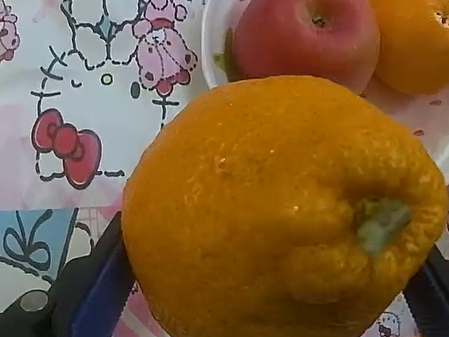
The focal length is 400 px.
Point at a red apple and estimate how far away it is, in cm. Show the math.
Pixel: (309, 23)
Opposite edges: (240, 19), (379, 39)
Size in the image = sqrt((379 - 240)**2 + (39 - 19)**2) = 140 px
True size ~ 7.6 cm
Depth = focal length * true size / size in the image = 400 * 7.6 / 140 = 21.7 cm
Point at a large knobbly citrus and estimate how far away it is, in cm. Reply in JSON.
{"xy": [283, 208], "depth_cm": 7.2}
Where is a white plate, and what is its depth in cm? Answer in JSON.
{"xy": [443, 120], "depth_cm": 26.7}
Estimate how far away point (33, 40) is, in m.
0.212
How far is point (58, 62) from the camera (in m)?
0.214
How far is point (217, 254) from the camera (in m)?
0.075
